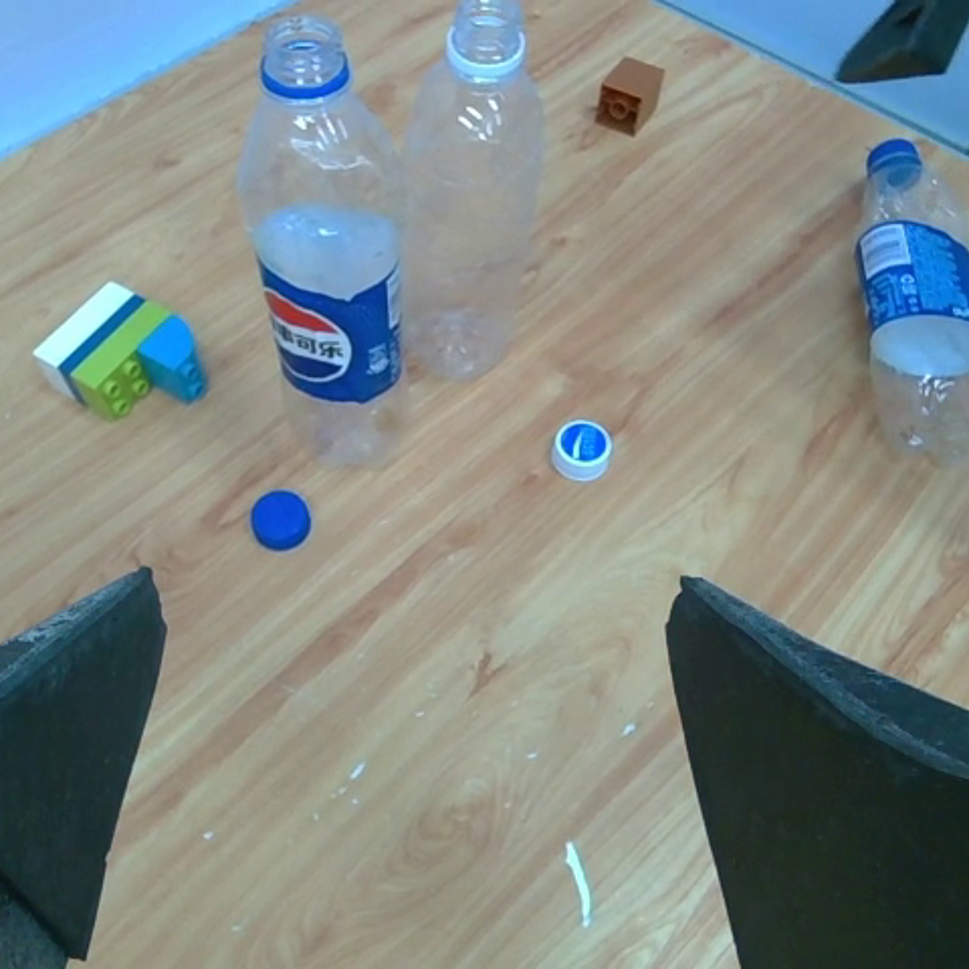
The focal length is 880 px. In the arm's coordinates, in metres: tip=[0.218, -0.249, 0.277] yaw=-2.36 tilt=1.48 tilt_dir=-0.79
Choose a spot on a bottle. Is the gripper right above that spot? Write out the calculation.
Bottle: at (321, 166)
Where the gripper would land: (437, 877)
Gap right in the image ≈ -0.038 m
Gap up in the image ≈ 0.204 m
Image right, in the arm's axes = (cos(yaw), sin(yaw)) = (cos(-2.36), sin(-2.36)) = (-0.710, -0.704)
Image up, in the arm's axes = (-sin(yaw), cos(yaw)) = (0.704, -0.710)
Move = gap right × image right + gap up × image up = -0.038 × (-0.710, -0.704) + 0.204 × (0.704, -0.710) = (0.171, -0.118) m
Goal = tip + move = (0.218, -0.249) + (0.171, -0.118) = (0.389, -0.367) m
Distance to move = √(0.171² + (-0.118)²) = 0.208 m
Lined up (within 0.02 m)? 0.208 ≥ 0.02, so no
